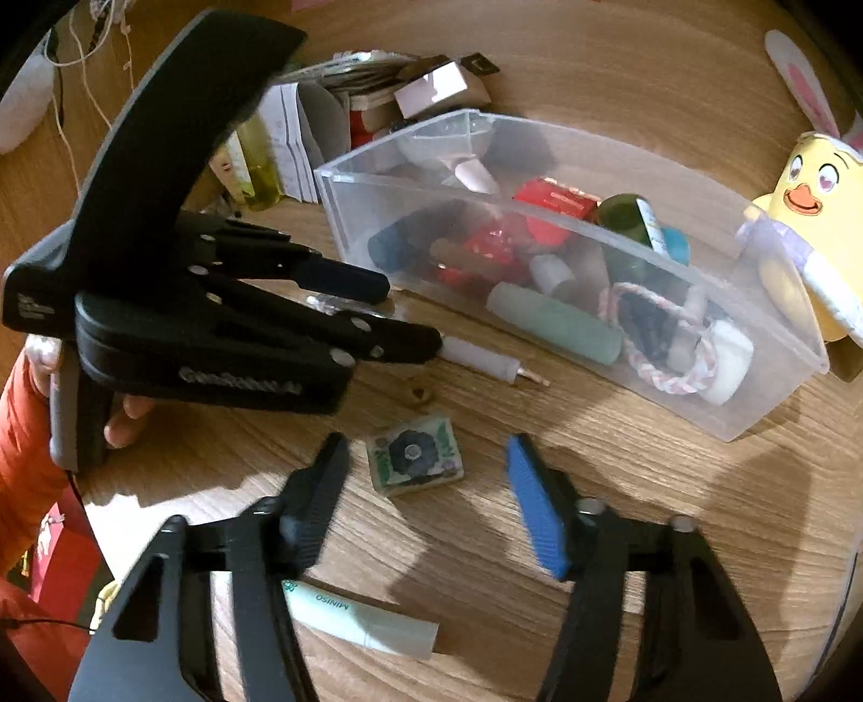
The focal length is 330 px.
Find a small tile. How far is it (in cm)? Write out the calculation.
Pixel: (416, 462)
Endpoints: (404, 422), (421, 489)
Size in the image = √((421 − 404)² + (489 − 422)²) = 69 px
Real size ≈ 2.7 cm
Distance = focal length × real size / size in the image = 330 × 2.7 / 69 = 12.9 cm
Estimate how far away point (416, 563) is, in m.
0.107
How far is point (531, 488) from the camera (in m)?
0.089
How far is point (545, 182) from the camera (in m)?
0.212
